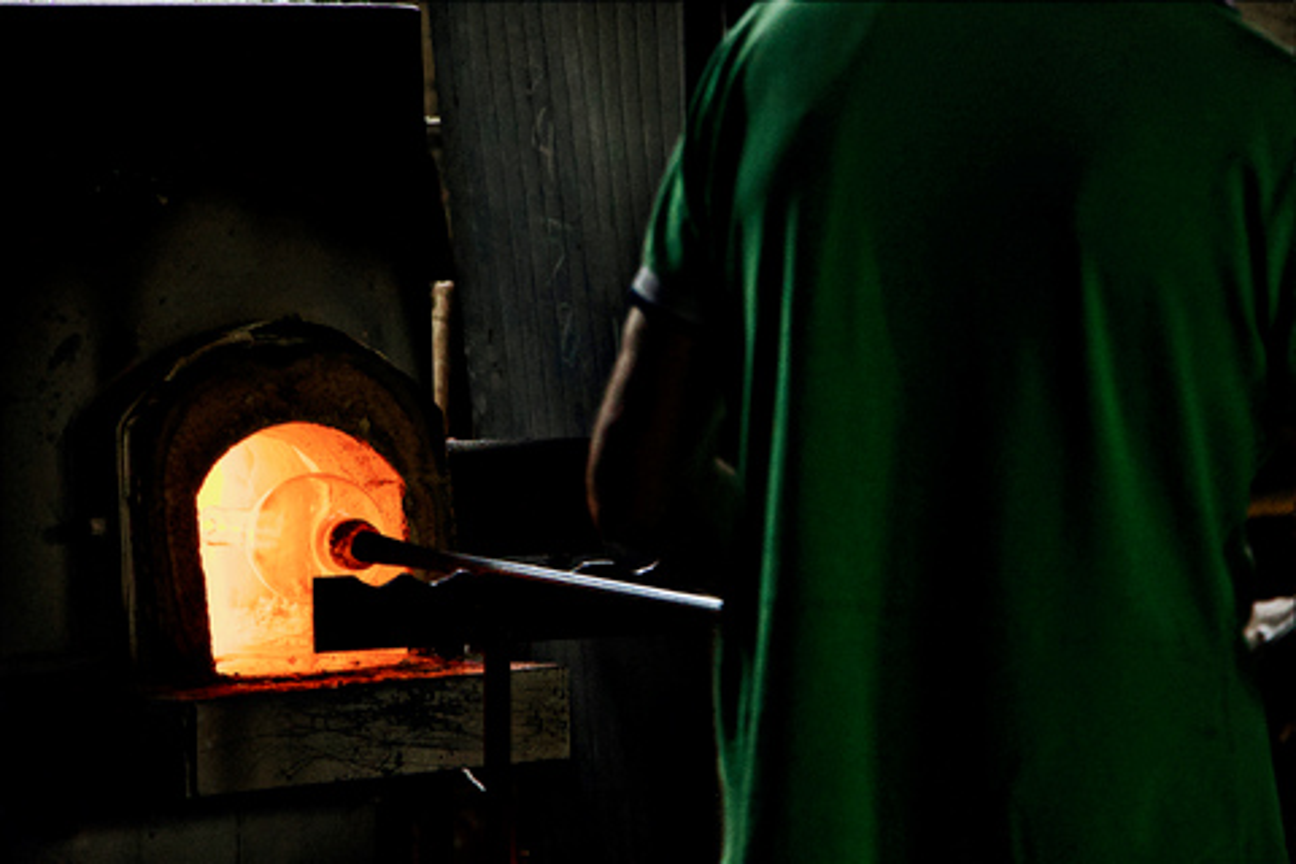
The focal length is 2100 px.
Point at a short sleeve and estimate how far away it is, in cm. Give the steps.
Position in the image: (689, 209)
Opposite edges: (670, 314), (733, 33)
Apparent size = sqrt((733 - 670)^2 + (314 - 33)^2) = 288 px
True size: about 22.1 cm
Distance = focal length * true size / apparent size = 2100 * 22.1 / 288 = 161.1 cm
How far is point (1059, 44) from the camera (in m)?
1.553
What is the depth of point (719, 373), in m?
1.626
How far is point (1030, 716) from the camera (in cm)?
154.2
